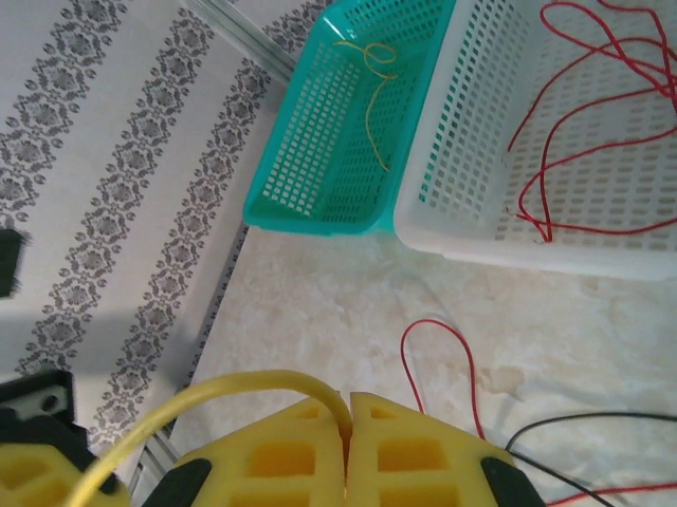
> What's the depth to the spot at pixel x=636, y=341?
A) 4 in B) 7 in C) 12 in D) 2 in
C
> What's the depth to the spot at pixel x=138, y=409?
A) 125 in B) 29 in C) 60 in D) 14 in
B
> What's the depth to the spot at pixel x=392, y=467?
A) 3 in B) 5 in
A
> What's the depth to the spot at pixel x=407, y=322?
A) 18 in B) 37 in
A
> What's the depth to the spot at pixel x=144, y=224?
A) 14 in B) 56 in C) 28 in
C
